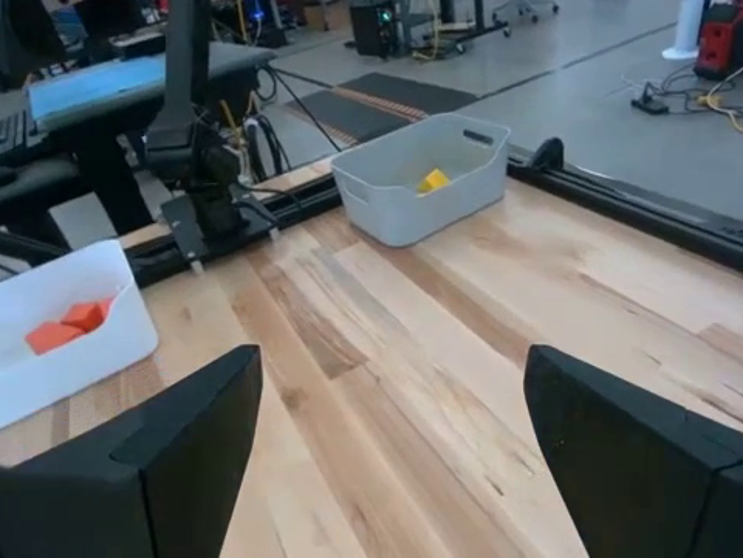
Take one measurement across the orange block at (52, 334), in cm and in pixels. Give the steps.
Physical span ≈ 4.3 cm
Edge pixels: (30, 345), (69, 326)
Span in the image = sqrt((69 - 30)^2 + (345 - 326)^2) = 43 px
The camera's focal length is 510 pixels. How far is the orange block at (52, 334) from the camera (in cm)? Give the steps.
Distance = focal length * physical span / span in the image = 510 * 4.3 / 43 = 51.0 cm
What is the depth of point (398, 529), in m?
0.319
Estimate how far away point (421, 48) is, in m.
4.613
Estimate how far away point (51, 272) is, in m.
0.550
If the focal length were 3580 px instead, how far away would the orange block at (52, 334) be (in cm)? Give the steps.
Distance = focal length * physical span / span in the image = 3580 * 4.3 / 43 = 358.0 cm
